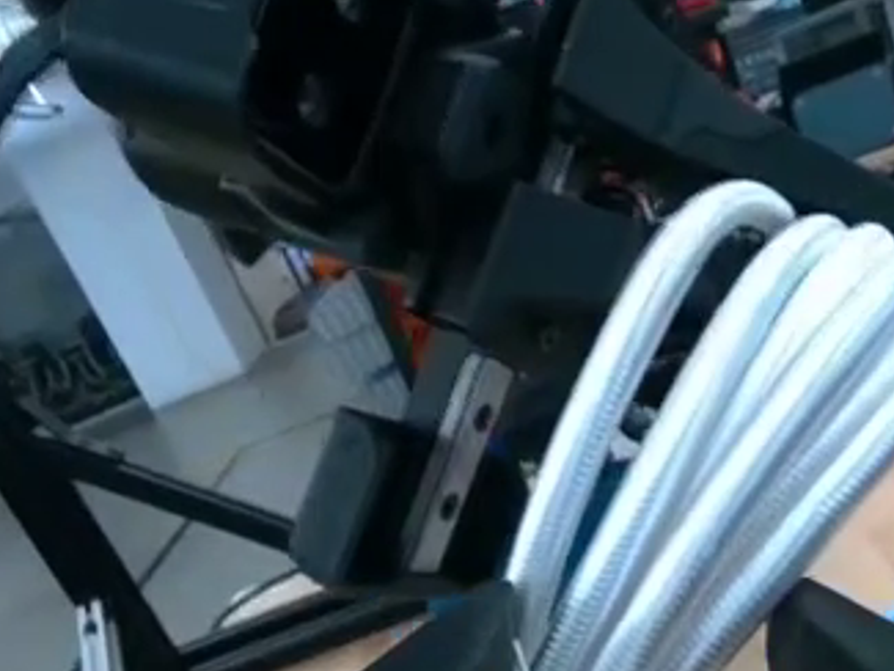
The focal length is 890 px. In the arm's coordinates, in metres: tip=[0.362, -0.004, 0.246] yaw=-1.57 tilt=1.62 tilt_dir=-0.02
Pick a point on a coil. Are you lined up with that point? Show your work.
Coil: pixel (768, 400)
Where the gripper would land if it went straight down: (634, 608)
Error right in the picture ≈ 0.023 m
Error up in the picture ≈ 0.000 m
Picture right, in the arm's axes = (cos(yaw), sin(yaw)) = (cos(-1.57), sin(-1.57)) = (0.001, -1.000)
Picture up, in the arm's axes = (-sin(yaw), cos(yaw)) = (1.000, 0.001)
Move = error right × picture right + error up × picture up = 0.023 × (0.001, -1.000) + 0.000 × (1.000, 0.001) = (0.000, -0.023) m
New position = tip + move = (0.362, -0.004) + (0.000, -0.023) = (0.362, -0.027) m
Distance to move = √(0.000² + (-0.023)²) = 0.023 m
Lined up (within 0.02 m)? 0.023 ≥ 0.02, so no
